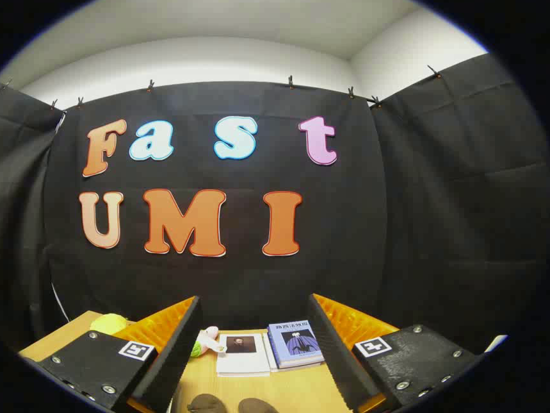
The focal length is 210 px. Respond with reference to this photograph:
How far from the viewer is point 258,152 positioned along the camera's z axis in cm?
87.7

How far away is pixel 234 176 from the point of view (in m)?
0.849

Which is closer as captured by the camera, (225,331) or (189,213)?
(225,331)

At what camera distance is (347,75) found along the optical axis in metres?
1.434

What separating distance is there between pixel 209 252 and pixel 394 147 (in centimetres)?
106.3

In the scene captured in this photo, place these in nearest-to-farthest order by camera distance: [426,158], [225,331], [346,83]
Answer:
1. [225,331]
2. [426,158]
3. [346,83]

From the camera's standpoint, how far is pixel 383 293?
0.872 m

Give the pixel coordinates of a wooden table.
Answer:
[300,392]

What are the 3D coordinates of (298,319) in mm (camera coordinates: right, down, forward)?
(121, 599, 849)

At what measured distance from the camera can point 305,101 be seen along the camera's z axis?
954 mm

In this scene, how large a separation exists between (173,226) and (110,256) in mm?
380

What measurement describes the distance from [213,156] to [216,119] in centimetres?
21.6

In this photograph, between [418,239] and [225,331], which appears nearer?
[225,331]

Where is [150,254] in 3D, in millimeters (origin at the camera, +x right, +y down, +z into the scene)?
(-523, 236, 757)

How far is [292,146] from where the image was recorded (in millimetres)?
908

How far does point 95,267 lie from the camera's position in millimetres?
694

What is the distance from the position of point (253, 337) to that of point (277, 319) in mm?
232

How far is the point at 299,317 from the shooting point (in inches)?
33.47

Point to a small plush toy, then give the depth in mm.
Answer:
[205,342], 488 mm
